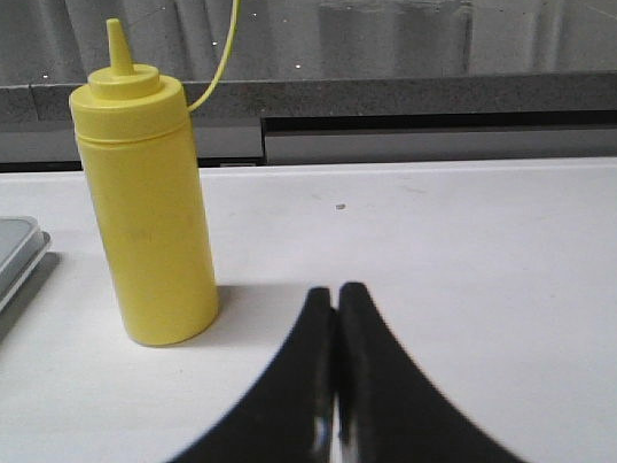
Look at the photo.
Before grasping the bottle, should you move the gripper right?
no
How far ahead along the tool axis is the bottle from the TCP? Measure in inches. Answer in a sentence.
The remaining forward travel before the fingers are even with the bottle is 7.6 in.
